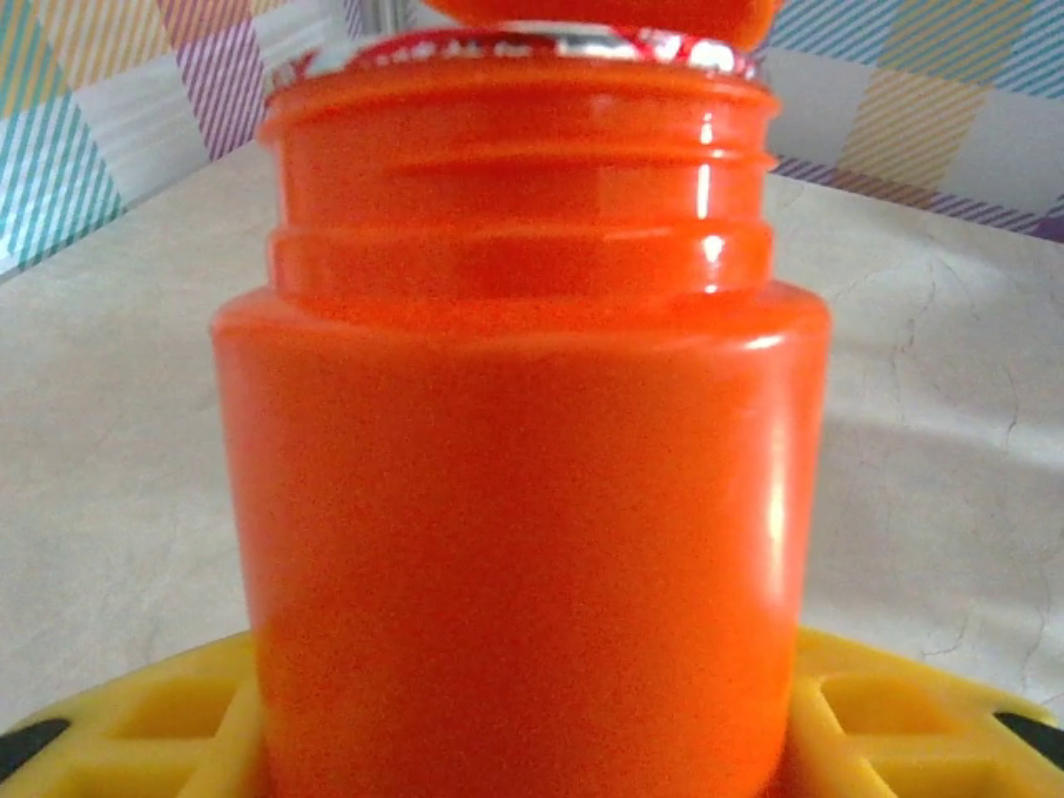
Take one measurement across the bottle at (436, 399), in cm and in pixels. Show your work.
Real span ≈ 5.1 cm
Edge pixels: (221, 399), (822, 399)
Span in the image = 822 - 221 = 601 px
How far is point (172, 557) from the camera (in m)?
0.283
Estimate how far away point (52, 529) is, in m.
0.289
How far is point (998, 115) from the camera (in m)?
0.524
